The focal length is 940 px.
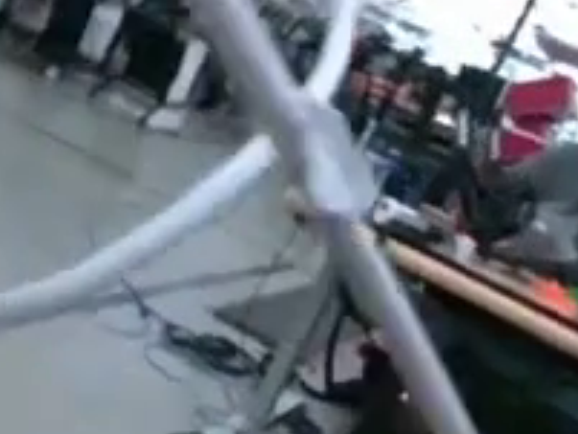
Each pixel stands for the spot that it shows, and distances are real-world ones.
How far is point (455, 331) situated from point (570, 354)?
10.64 inches

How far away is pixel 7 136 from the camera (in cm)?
483.1

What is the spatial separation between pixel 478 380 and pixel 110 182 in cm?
287.4

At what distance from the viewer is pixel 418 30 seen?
4.751m

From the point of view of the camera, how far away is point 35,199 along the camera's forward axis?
4.064 metres

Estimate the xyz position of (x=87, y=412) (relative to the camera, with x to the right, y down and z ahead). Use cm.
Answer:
(-54.9, 53.2, 245.3)

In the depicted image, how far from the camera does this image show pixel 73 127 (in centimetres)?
513.7

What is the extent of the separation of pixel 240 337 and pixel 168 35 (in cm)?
229.4

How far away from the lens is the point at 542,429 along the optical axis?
237.3 centimetres

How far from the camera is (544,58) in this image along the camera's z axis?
395.9 centimetres

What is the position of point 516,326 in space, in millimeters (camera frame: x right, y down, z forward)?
(534, 270, 2359)

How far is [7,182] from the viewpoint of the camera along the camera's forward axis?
4094mm

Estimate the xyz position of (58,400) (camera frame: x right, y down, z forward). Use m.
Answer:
(-0.625, 0.498, 2.435)

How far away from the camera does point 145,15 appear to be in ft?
17.205

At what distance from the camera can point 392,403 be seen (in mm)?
2492
